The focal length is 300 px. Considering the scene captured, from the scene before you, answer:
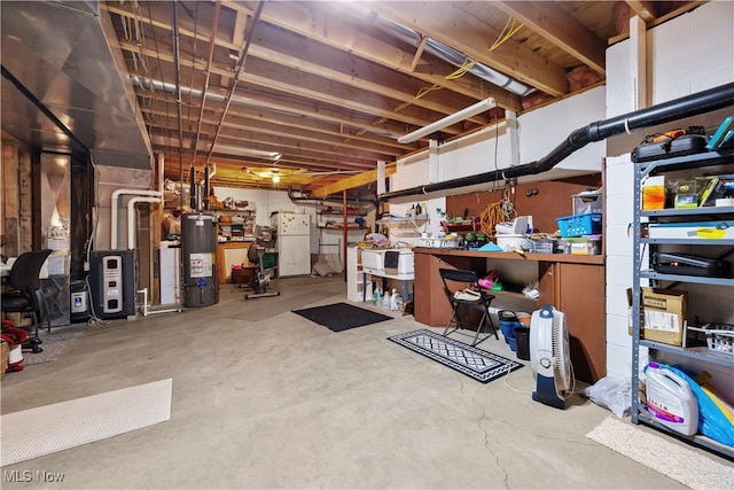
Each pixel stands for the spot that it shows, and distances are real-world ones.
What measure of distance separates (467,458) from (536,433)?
1.67 feet

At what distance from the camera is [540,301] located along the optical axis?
2746 mm

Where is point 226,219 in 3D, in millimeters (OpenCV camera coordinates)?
(-3584, -644, 7578)

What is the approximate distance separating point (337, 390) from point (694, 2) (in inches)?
141

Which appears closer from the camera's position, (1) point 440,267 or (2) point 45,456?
(2) point 45,456

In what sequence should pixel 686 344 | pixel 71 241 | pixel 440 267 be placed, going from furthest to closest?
pixel 71 241 > pixel 440 267 > pixel 686 344

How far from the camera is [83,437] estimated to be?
1728 millimetres

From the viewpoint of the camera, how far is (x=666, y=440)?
5.52 feet

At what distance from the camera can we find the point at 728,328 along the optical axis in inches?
67.5

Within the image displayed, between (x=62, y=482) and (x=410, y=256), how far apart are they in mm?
3742

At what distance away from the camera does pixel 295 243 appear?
27.5ft

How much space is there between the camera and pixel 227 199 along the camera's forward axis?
7668 mm

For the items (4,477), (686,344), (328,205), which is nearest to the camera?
(4,477)

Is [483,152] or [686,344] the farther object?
[483,152]

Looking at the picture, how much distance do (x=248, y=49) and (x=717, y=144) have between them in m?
2.96

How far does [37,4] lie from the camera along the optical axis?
1.49 m

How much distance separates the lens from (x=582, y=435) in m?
1.73

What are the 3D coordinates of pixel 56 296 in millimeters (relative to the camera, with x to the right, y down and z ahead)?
(-4053, 674, 3881)

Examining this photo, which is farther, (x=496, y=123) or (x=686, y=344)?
(x=496, y=123)

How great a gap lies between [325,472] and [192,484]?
618 mm

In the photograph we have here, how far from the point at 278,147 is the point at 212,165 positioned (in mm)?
1610

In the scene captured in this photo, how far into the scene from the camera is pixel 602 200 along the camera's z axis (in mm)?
2297

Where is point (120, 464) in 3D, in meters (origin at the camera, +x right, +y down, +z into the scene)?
(-1.27, 1.13, 1.53)
